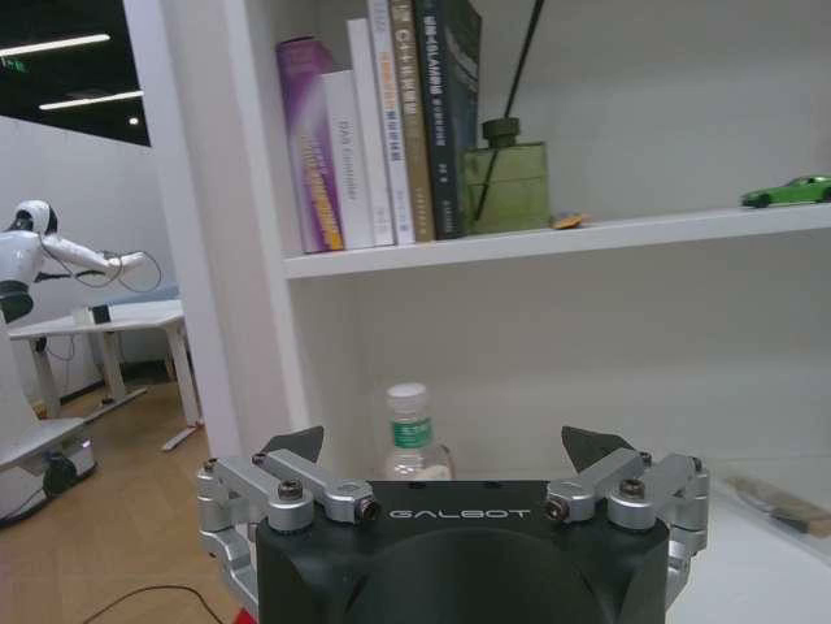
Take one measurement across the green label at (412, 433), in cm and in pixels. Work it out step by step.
True size ≈ 3.8 cm
Edges: (394, 435), (431, 432)
Size in pixels = √((431 - 394)² + (435 - 432)²) = 37 px
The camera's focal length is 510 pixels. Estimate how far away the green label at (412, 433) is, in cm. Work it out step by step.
Distance from the camera = focal length · true size / size in pixels = 510 · 3.8 / 37 = 52.4 cm
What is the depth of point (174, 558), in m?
1.889
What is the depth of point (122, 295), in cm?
415.3
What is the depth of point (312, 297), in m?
0.540
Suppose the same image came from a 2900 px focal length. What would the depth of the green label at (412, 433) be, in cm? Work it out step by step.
Distance from the camera = focal length · true size / size in pixels = 2900 · 3.8 / 37 = 297.8 cm
